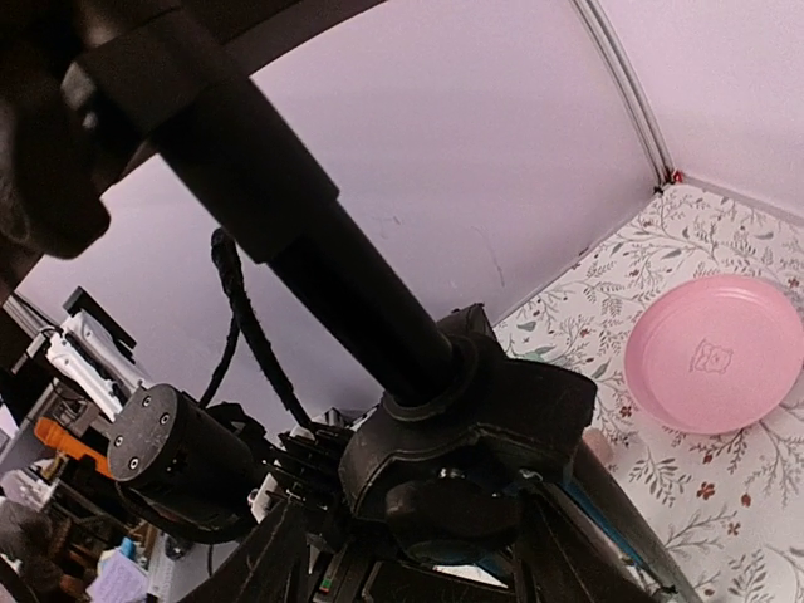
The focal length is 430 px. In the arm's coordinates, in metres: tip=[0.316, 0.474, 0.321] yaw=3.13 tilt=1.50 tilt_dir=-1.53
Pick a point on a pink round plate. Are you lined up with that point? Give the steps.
Pink round plate: pixel (716, 348)
Spot straight below the gripper: (409, 517)
Error right in the image ~ 0.177 m
Error up in the image ~ 0.229 m
Image right, in the arm's axes = (cos(yaw), sin(yaw)) = (cos(3.13), sin(3.13)) = (-1.000, 0.012)
Image up, in the arm's axes = (-sin(yaw), cos(yaw)) = (-0.012, -1.000)
Move = error right * image right + error up * image up = 0.177 * (-1.000, 0.012) + 0.229 * (-0.012, -1.000) = (-0.180, -0.227) m
Goal = tip + move = (0.316, 0.474) + (-0.180, -0.227) = (0.136, 0.247) m
Distance to move = sqrt((-0.180)**2 + (-0.227)**2) = 0.290 m
Lined up (within 0.02 m)? 0.290 >= 0.02, so no
